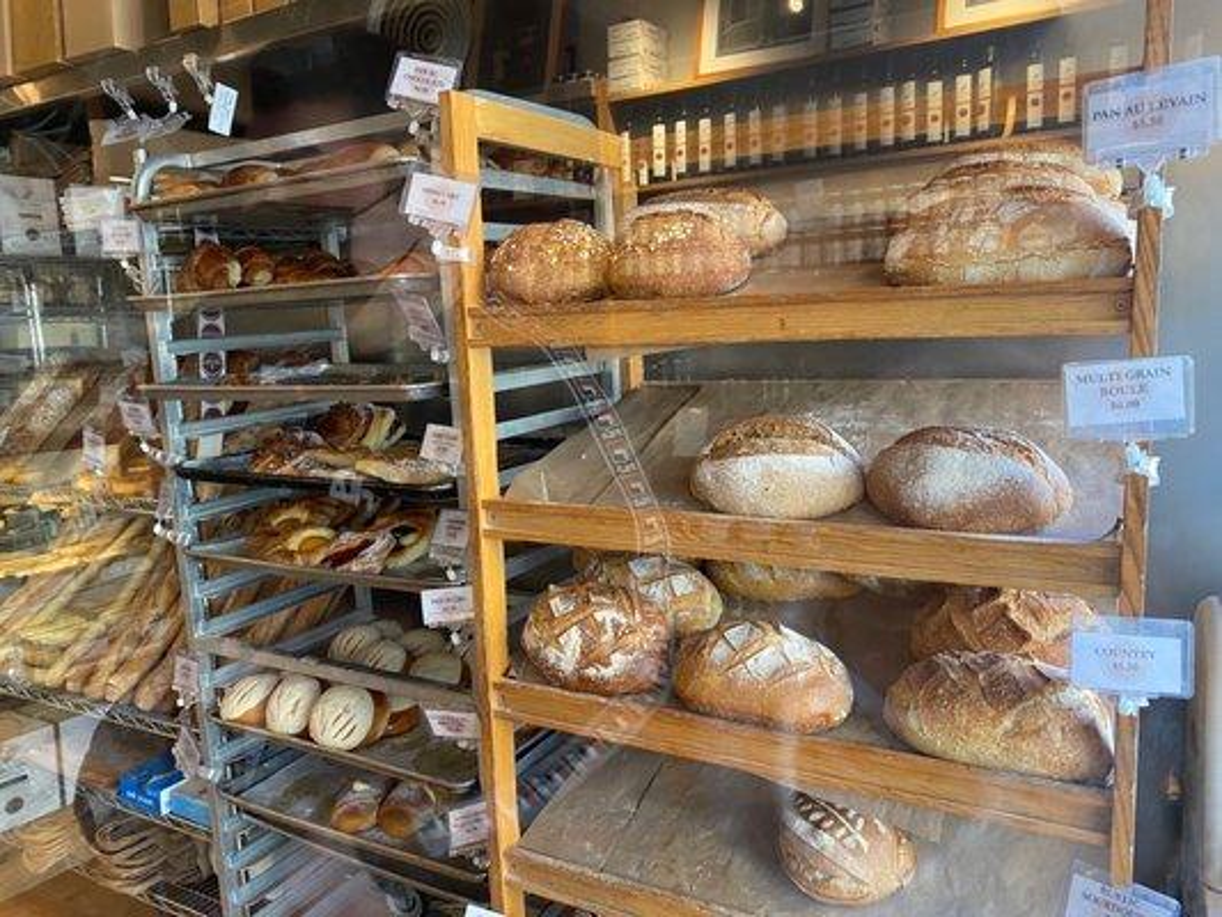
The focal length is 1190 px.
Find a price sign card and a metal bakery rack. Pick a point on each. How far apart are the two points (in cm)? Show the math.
Price sign card: pixel (1129, 400), depth ≈ 114.6 cm
Metal bakery rack: pixel (235, 491), depth ≈ 215.9 cm
Offset in the image plane ≈ 118.4 cm
Depth offset = 215.9 − 114.6 = 101.3 cm
Straight-line distance = √(offset in the image plane² + depth offset²) = √(118.4² + 101.3²) = 155.8 cm
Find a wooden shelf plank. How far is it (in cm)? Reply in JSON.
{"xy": [819, 312], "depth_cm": 127.2}
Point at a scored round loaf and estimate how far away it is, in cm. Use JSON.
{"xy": [1003, 716], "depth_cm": 128.0}
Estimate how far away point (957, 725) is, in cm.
129.4
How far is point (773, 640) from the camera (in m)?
1.45
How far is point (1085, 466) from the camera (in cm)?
138.1
